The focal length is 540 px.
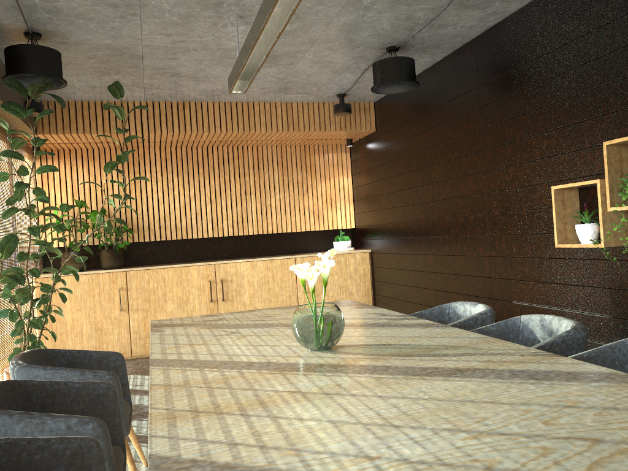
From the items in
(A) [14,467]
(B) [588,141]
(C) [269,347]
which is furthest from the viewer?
(B) [588,141]

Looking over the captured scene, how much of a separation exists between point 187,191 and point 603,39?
6.09m

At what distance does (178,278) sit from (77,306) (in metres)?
1.38

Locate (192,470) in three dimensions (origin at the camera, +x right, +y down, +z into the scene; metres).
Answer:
(-0.33, 0.65, 1.50)

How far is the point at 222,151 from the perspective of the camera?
28.4ft

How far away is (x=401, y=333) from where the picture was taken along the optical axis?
327cm

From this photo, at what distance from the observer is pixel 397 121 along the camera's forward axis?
7.47 m

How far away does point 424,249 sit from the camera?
6.98m

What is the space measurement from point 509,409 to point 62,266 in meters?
5.03

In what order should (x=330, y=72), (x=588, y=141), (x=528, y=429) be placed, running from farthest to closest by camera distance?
(x=330, y=72), (x=588, y=141), (x=528, y=429)

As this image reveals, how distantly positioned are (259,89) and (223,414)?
5.71m

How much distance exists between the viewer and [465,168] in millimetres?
5961

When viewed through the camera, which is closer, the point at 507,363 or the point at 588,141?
the point at 507,363

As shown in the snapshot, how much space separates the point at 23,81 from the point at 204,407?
12.7 feet

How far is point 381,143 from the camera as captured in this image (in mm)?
8037

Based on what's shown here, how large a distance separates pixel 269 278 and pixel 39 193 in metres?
3.62

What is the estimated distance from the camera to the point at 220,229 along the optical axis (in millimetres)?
8615

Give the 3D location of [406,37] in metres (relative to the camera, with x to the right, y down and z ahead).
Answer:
(0.94, -2.01, 5.51)

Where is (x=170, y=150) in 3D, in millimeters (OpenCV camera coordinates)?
(-2268, -1345, 8613)

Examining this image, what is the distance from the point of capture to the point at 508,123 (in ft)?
17.1

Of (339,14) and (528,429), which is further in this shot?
(339,14)

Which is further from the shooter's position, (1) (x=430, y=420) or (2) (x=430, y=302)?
(2) (x=430, y=302)

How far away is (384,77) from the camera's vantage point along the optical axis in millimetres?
5618
